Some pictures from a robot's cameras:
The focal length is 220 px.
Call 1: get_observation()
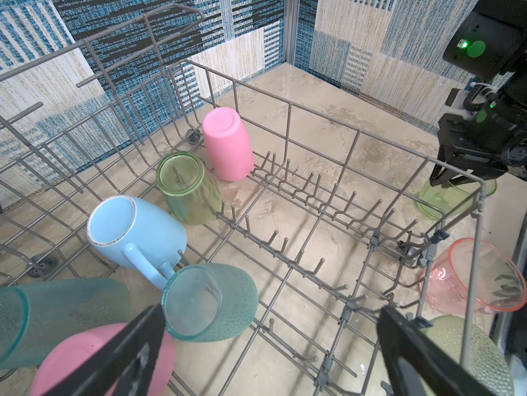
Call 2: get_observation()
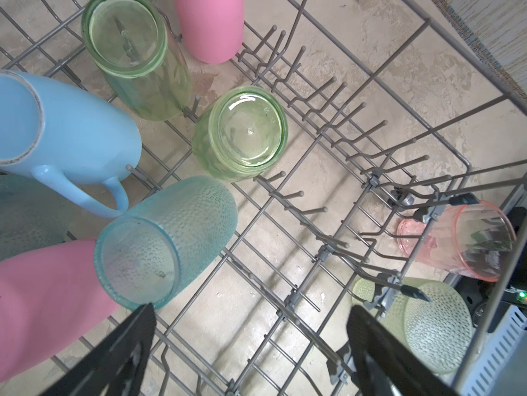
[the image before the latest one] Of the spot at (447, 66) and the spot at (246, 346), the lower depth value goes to the spot at (246, 346).
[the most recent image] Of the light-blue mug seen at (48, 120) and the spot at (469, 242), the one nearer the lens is the light-blue mug seen at (48, 120).
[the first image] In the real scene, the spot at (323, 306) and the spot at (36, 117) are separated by 58.6 centimetres, point to point.
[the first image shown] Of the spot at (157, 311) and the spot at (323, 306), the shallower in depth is the spot at (157, 311).
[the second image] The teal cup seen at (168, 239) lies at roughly 12.7 centimetres from the camera.
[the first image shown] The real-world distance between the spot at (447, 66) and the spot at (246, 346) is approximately 66.2 centimetres.
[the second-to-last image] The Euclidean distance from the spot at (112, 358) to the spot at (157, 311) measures 2.4 centimetres.
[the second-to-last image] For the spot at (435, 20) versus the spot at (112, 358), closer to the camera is the spot at (112, 358).
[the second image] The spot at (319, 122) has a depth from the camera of 34.6 centimetres.
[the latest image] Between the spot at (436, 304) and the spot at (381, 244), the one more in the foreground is the spot at (436, 304).
